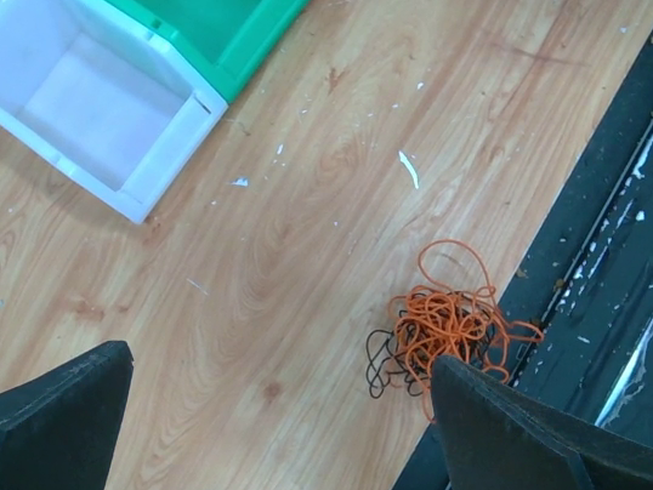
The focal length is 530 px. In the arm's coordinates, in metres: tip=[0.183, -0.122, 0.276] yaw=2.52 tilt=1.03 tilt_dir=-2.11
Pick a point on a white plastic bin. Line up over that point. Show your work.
White plastic bin: pixel (87, 86)
Where the gripper would land: (330, 370)
Offset right in the picture ≈ -0.213 m
Offset up in the picture ≈ 0.244 m
Picture right, in the arm's axes = (cos(yaw), sin(yaw)) = (cos(2.52), sin(2.52)) = (-0.813, 0.582)
Picture up, in the arm's axes = (-sin(yaw), cos(yaw)) = (-0.582, -0.813)
Move = offset right × picture right + offset up × picture up = -0.213 × (-0.813, 0.582) + 0.244 × (-0.582, -0.813) = (0.031, -0.322) m
New position = tip + move = (0.183, -0.122) + (0.031, -0.322) = (0.214, -0.444) m
Length of the move = √(0.031² + (-0.322)²) = 0.323 m
Lined up to begin with (within 0.02 m)? 0.323 ≥ 0.02, so no
